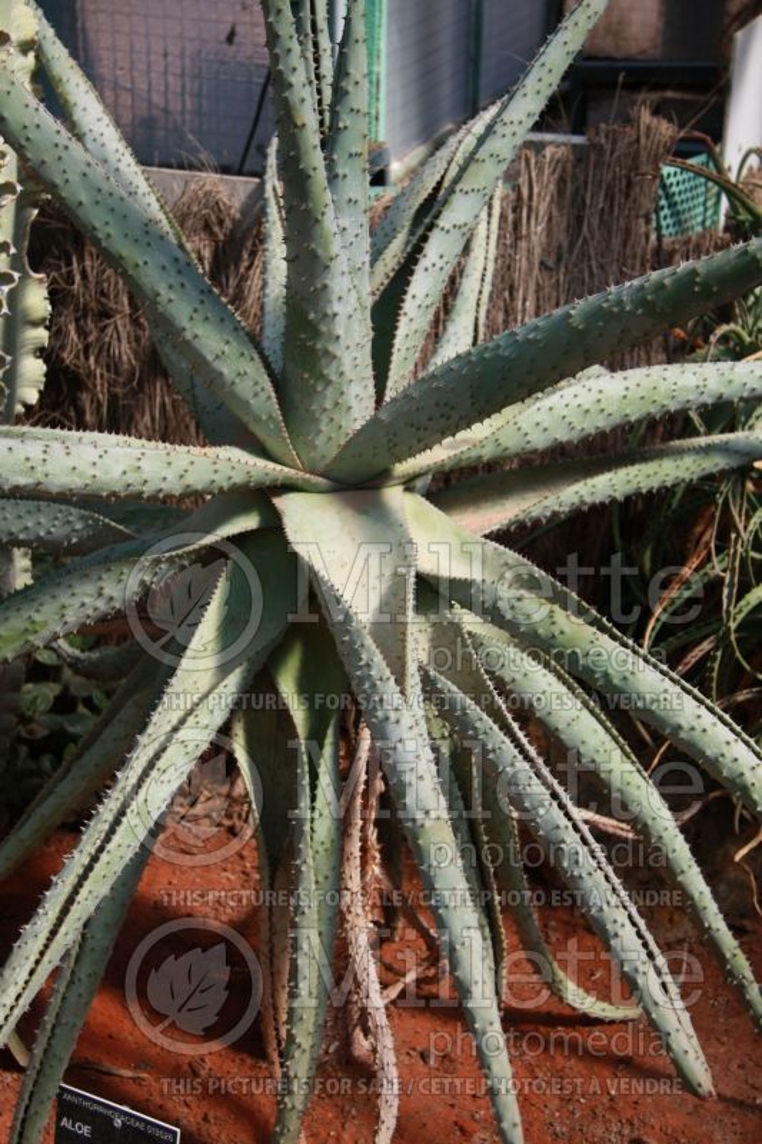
Find the real distance, not the image one, between the green plastic crate at <688, 200> and the thick succulent leaf at <147, 202>. (in m) Leave out the unit. 1.79
